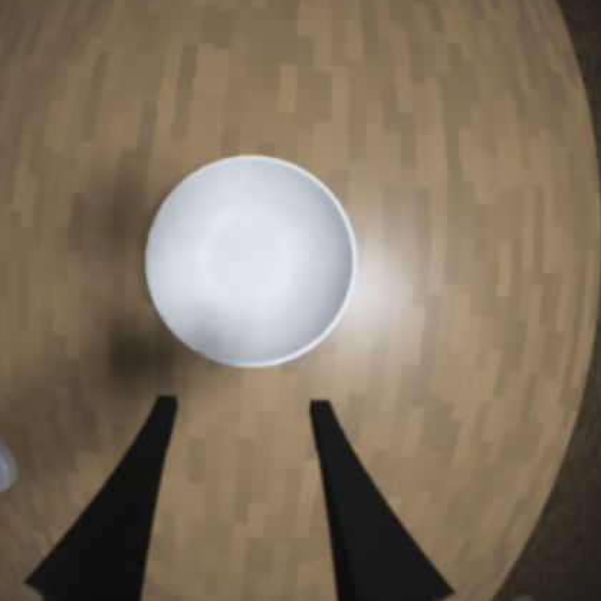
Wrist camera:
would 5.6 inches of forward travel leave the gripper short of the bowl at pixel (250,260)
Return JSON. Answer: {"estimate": true}
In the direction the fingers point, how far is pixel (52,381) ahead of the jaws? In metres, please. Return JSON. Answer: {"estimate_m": 0.154}
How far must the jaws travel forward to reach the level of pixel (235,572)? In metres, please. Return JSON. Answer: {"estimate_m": 0.057}
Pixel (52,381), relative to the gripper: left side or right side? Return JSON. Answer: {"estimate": "left"}
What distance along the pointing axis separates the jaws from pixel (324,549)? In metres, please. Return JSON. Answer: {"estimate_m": 0.067}
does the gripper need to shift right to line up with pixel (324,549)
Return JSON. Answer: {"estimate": true}
